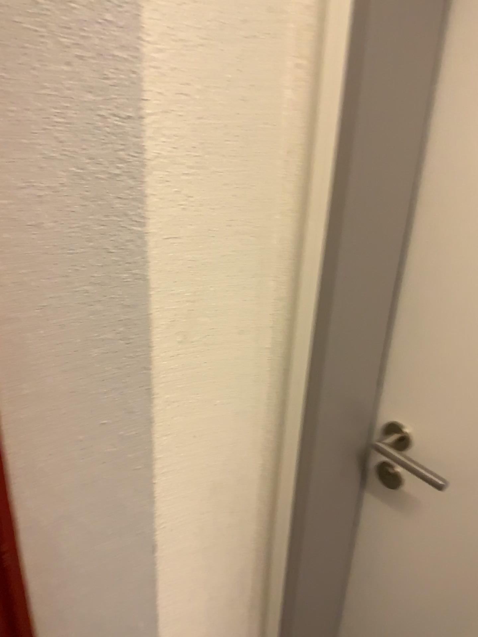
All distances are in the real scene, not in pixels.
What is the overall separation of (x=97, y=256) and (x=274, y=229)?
0.30 meters

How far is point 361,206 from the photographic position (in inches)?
29.5

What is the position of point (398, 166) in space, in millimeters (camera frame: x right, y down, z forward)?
(230, -208, 761)

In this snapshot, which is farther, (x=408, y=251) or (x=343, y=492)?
(x=343, y=492)

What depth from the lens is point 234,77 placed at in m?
0.64

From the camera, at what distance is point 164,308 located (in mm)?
632

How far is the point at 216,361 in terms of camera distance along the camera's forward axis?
763 millimetres

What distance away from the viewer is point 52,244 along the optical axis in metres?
0.64

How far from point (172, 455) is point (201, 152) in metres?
0.40

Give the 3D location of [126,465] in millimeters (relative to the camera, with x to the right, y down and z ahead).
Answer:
(-147, 204, 703)

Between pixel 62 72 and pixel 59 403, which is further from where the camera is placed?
pixel 59 403

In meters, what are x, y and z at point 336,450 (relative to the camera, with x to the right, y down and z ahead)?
(0.17, 0.24, 0.93)

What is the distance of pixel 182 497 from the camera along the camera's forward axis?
2.58 feet

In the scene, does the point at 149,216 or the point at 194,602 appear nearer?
the point at 149,216

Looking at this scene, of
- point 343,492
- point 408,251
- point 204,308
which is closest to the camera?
point 204,308

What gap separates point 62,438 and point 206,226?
1.21 feet

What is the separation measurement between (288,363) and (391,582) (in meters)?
0.49

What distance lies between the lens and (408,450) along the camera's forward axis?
35.8 inches

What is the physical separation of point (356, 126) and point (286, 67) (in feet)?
0.42

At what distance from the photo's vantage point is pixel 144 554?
74 cm

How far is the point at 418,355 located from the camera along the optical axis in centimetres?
86

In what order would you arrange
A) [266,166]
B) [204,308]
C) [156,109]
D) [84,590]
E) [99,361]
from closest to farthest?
[156,109], [99,361], [204,308], [266,166], [84,590]

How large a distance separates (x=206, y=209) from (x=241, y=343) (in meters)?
0.25
